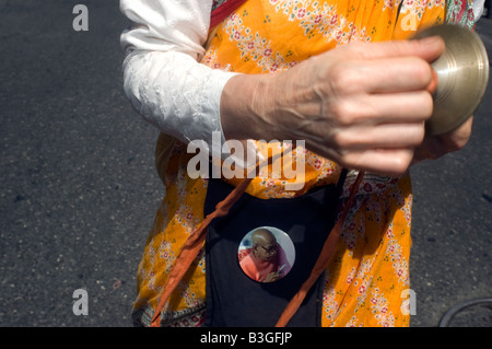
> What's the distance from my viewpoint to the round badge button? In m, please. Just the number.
0.684
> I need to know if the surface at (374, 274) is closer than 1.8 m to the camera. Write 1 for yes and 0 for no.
1
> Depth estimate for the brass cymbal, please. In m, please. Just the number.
0.561
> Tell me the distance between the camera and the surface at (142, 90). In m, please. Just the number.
0.660
